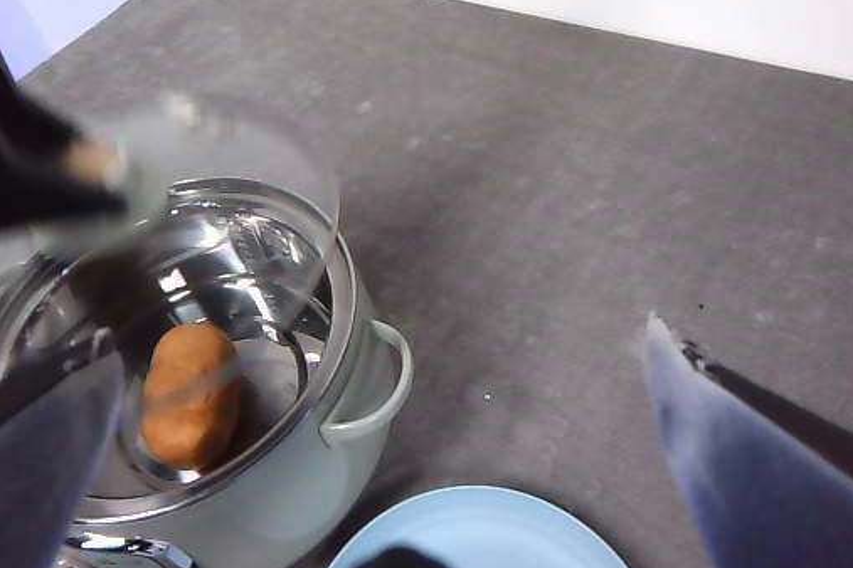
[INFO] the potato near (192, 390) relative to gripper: left by 115 millimeters, down by 192 millimeters and forward by 264 millimeters
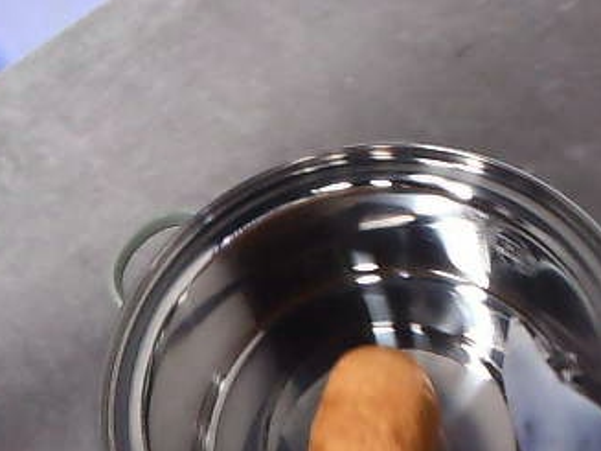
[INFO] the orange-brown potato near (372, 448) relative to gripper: right by 64 millimeters, down by 157 millimeters and forward by 181 millimeters
